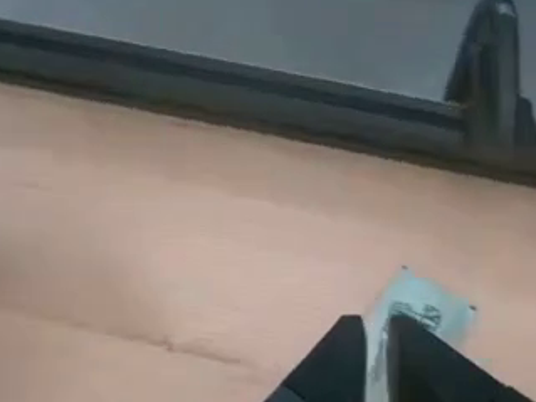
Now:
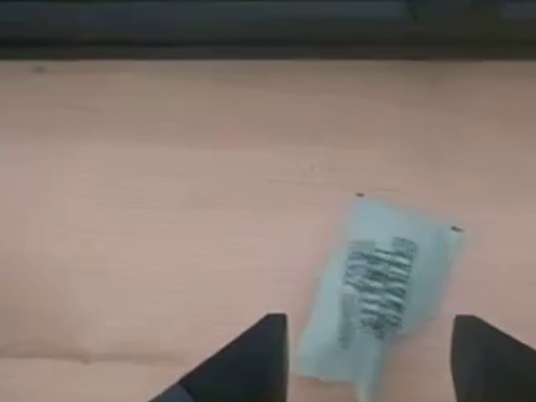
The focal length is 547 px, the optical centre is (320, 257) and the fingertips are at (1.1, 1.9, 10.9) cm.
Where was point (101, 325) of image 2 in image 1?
[184, 324]
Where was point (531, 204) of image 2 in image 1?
[533, 299]
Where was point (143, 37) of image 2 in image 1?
[260, 117]
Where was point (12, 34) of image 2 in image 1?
[163, 96]
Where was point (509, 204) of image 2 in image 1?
[517, 296]
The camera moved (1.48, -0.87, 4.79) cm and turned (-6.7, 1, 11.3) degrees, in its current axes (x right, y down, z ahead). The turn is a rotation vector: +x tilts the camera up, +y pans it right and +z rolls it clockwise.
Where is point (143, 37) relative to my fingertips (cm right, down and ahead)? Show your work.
Match in image 1: (260, 117)
Lens distortion: small
Without the rotation = (260, 117) rotated by (6.7, -1, -11.3) degrees = (214, 63)
Disparity in x = 214 - 143 = 71 px
Pixels from centre = 214 - 320 = -106 px
Depth = (focal length * move right - pixels from centre * move ahead) / disparity = (547 * 1.48 - (-106) * 4.79) / 71 = (809.56 - (-507.74)) / 71 = 1317.3 / 71 = 18.6 cm
Right of the camera = (x - centre x) * depth / focal length = (143 - 320) * 18.6 / 547 = -6.0 cm
Down from the camera = (y - centre y) * depth / focal length = (37 - 257) * 18.6 / 547 = -7.5 cm
From the fingertips = (right, down, depth) - fingertips = (-6.0, -7.5, 18.6) - (1.1, 1.9, 10.9) = (-7.1, -9.4, 7.7) cm
Between the fingers? no
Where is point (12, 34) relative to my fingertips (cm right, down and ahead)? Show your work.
Match in image 1: (163, 96)
Lens distortion: small
Without the rotation = (163, 96) rotated by (6.7, -1, -11.3) degrees = (110, 60)
Disparity in x = 110 - 12 = 98 px
Pixels from centre = 110 - 320 = -210 px
Depth = (focal length * move right - pixels from centre * move ahead) / disparity = (547 * 1.48 - (-210) * 4.79) / 98 = (809.56 - (-1005.9)) / 98 = 1815.46 / 98 = 18.5 cm
Right of the camera ~ -10.5 cm
Down from the camera ~ -7.7 cm
From the fingertips = (right, down, depth) - fingertips = (-10.5, -7.7, 18.5) - (1.1, 1.9, 10.9) = (-11.6, -9.6, 7.6) cm
Between the fingers? no
